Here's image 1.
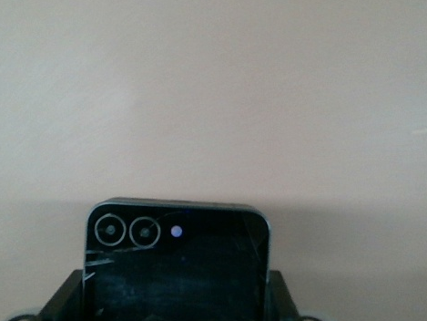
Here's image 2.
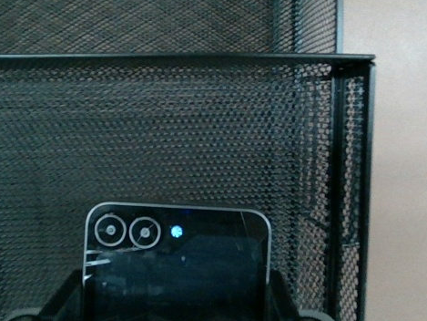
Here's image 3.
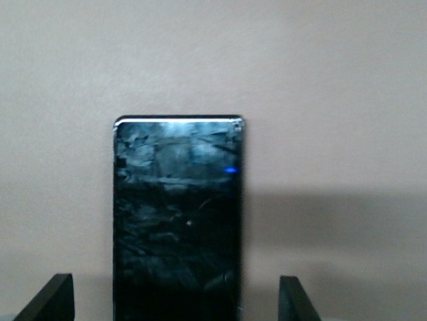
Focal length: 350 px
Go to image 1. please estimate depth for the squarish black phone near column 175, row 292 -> 13.8 cm.
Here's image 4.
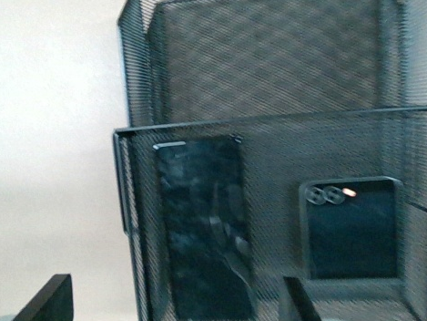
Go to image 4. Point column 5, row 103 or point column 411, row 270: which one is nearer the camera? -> Point column 411, row 270.
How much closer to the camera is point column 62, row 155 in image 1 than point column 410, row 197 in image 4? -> 8.3 cm.
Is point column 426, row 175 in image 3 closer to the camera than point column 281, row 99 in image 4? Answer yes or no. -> Yes.
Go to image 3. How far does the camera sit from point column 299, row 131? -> 20.1 cm.
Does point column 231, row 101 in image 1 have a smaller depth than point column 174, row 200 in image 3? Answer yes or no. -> No.
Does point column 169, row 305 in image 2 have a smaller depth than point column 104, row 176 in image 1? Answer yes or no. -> Yes.
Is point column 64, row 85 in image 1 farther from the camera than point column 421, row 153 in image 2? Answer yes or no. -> No.
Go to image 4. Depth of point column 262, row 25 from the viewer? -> 39.1 cm.
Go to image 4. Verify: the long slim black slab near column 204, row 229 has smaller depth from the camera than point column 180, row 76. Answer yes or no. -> Yes.
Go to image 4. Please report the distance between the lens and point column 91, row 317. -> 47.0 cm.
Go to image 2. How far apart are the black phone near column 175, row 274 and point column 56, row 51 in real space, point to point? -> 21.6 cm.
